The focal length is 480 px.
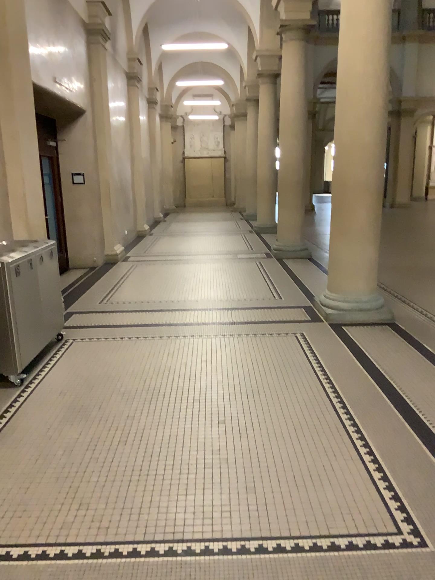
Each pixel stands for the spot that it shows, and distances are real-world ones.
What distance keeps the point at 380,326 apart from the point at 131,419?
2.88m

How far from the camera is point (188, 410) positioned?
332cm

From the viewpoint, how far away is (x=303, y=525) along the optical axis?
7.24 ft

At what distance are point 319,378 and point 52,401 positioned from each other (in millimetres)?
2010

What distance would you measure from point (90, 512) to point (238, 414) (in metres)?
1.20

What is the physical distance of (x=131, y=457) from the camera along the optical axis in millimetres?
2764

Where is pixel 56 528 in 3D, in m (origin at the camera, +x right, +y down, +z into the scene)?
(-0.74, 1.13, 2.23)

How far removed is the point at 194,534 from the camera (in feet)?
7.10

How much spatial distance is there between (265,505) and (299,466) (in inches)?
14.6

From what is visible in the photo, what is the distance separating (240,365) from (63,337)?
73.4 inches

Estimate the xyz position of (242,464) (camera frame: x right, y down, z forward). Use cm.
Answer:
(14, 101, 268)

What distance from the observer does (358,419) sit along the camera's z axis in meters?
3.12

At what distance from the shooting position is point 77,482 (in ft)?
8.37

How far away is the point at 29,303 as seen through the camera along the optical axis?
3936mm

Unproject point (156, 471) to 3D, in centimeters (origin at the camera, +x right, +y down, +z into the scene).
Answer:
(-33, 103, 264)

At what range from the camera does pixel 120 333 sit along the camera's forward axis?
4.91m

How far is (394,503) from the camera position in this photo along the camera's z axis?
234 centimetres
